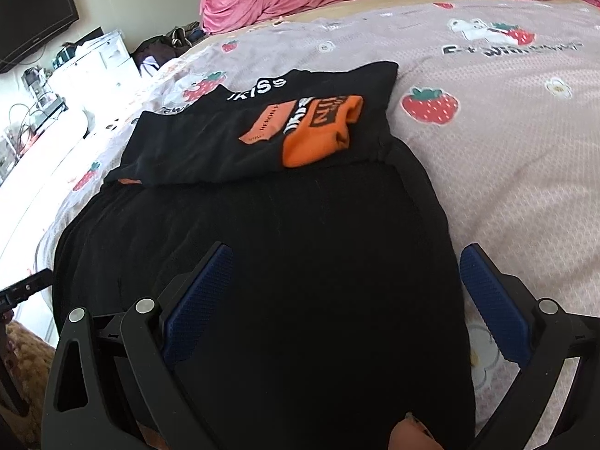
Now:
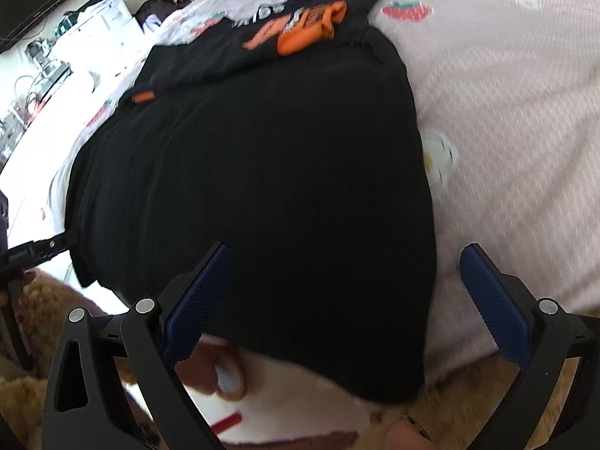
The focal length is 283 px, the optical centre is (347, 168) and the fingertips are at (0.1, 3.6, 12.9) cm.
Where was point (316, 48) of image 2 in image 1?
[328, 161]
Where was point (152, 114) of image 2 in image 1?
[141, 218]
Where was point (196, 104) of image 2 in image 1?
[189, 224]
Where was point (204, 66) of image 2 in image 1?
[196, 162]
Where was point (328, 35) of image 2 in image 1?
[344, 144]
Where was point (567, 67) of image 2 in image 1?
out of view
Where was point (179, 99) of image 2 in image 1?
[169, 206]
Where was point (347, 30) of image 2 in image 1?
[366, 141]
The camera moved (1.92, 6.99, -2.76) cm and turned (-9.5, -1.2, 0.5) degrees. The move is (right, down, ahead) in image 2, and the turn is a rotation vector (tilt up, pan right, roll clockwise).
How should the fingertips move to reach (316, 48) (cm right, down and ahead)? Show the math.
Same point in image 1: (328, 161)
Lens distortion: too large to triangulate
Estimated depth ~ 24.1 cm
Right of the camera ~ -2.8 cm
Down from the camera ~ -11.0 cm
From the fingertips = (right, down, depth) - fingertips = (-2.8, -11.0, 24.1) - (0.1, 3.6, 12.9) = (-2.9, -14.6, 11.2) cm
Would the fingertips close on that exact spot? no
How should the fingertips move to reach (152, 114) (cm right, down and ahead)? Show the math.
Same point in image 1: (141, 218)
Lens distortion: too large to triangulate
Estimated depth ~ 24.6 cm
Right of the camera ~ -20.7 cm
Down from the camera ~ -5.7 cm
From the fingertips = (right, down, depth) - fingertips = (-20.7, -5.7, 24.6) - (0.1, 3.6, 12.9) = (-20.8, -9.3, 11.7) cm
Would the fingertips close on that exact spot? no
